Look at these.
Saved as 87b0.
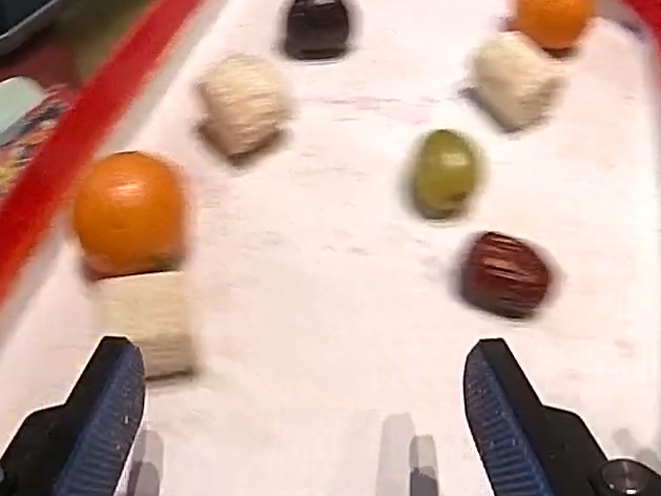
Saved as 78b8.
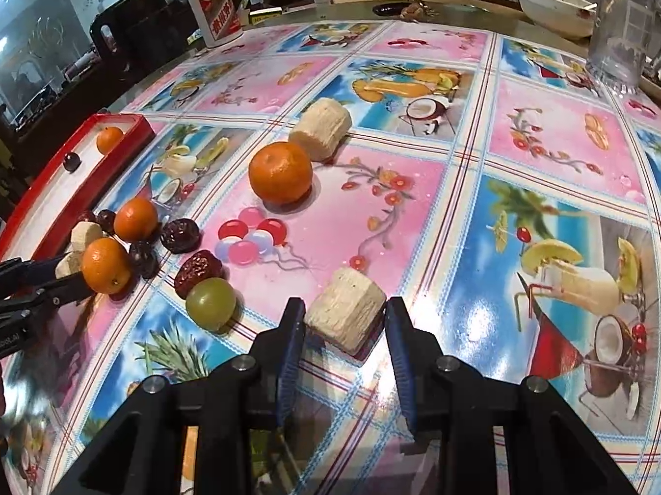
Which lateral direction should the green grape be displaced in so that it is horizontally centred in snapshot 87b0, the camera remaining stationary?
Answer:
left
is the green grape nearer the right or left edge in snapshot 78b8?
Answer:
left
